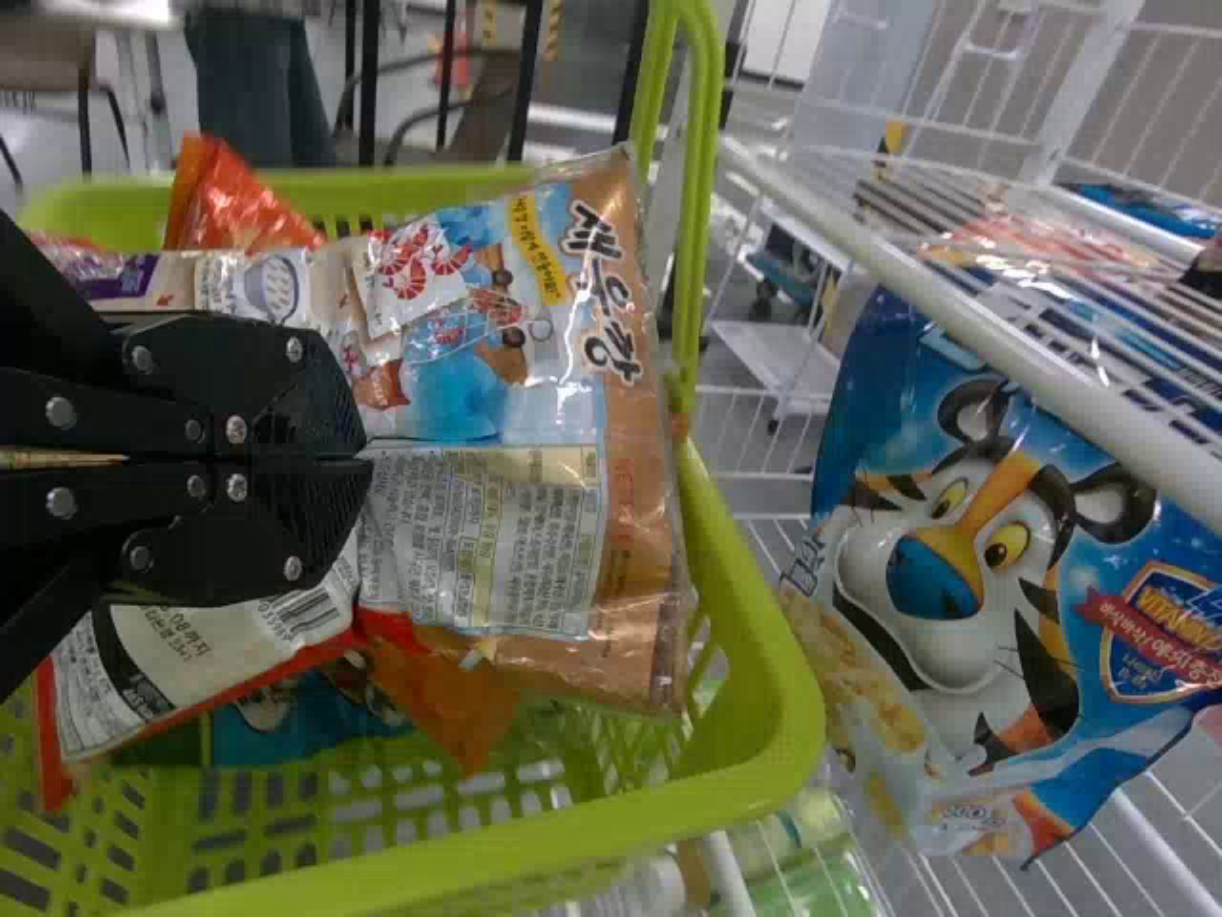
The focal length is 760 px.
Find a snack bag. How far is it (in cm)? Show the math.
Pixel: (999, 602)
Endpoints: (812, 502), (1153, 757)
Size in pixels = sqrt((1153 - 812)**2 + (757 - 502)**2) = 426 px
Physical size ~ 21.3 cm
Depth = focal length * physical size / size in pixels = 760 * 21.3 / 426 = 38.0 cm
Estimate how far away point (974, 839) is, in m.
0.376
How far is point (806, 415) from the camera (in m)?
2.211
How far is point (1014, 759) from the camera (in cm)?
33.6
